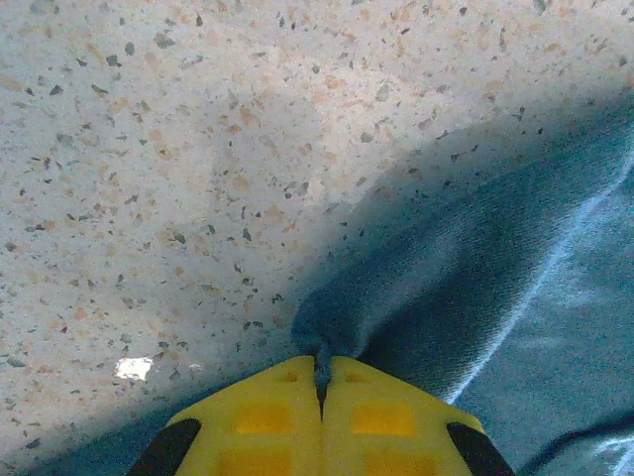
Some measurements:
Operator: Find the depth of the point at column 13, row 235. Reply in plain English.
Robot: The camera depth at the point at column 13, row 235 is 0.093 meters.
Operator: Is the point at column 561, row 260 less than 0.2 meters away from where the picture was taken? True or false?
Robot: True
Operator: Distance of the point at column 36, row 136 relative to the point at column 152, row 223? Reply in plain English.
Robot: The straight-line distance between the point at column 152, row 223 and the point at column 36, row 136 is 0.032 meters.
Operator: Could you work out the distance between the point at column 72, row 151 and the point at column 123, row 49? Reply in plain English.
Robot: The segment joining the point at column 72, row 151 and the point at column 123, row 49 has a length of 0.027 meters.
